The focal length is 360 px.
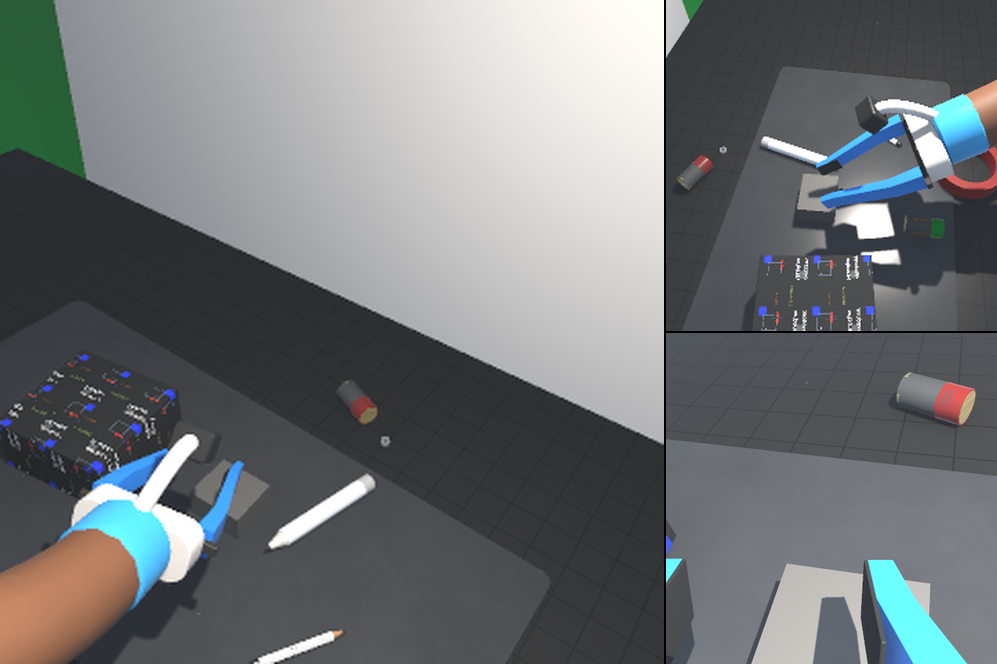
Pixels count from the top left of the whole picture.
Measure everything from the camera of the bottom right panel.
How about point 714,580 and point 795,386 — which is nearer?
point 714,580

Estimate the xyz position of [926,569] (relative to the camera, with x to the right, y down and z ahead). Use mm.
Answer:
(47, 35, 181)

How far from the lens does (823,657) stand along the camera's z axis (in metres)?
0.125

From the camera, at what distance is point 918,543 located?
7.56 inches

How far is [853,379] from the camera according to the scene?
32.5cm

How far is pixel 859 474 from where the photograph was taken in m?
0.234

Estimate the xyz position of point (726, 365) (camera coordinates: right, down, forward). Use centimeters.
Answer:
(-10.7, -13.6, 37.0)

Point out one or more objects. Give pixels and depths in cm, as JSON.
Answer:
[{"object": "block", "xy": [819, 618], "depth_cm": 13.5}, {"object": "battery", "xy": [936, 398], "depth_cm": 25.5}]

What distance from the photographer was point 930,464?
23.7cm

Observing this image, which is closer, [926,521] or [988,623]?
[988,623]

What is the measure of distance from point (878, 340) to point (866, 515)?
243mm

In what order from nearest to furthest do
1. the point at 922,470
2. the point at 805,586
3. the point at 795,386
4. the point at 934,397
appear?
the point at 805,586
the point at 922,470
the point at 934,397
the point at 795,386

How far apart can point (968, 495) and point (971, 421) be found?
0.080 meters

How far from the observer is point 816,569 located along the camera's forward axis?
0.150 meters

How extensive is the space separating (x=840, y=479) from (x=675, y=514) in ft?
0.345

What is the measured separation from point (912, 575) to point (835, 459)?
0.328 feet

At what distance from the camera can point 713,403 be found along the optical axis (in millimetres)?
320

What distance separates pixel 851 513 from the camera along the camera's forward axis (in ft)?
0.692
